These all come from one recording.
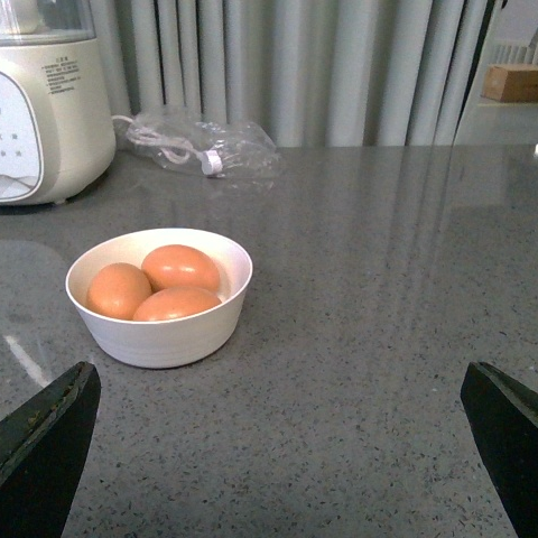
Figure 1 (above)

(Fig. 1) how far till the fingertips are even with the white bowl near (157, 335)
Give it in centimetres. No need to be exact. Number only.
12
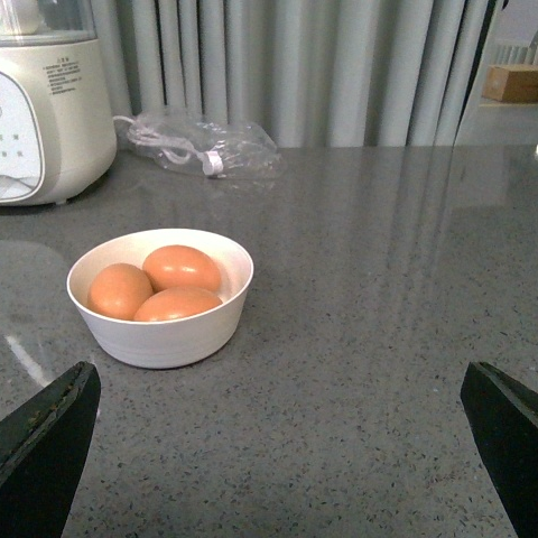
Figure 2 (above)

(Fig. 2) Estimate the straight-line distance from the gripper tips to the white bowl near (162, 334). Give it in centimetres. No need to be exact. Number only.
16
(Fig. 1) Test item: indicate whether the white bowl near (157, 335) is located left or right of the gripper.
left
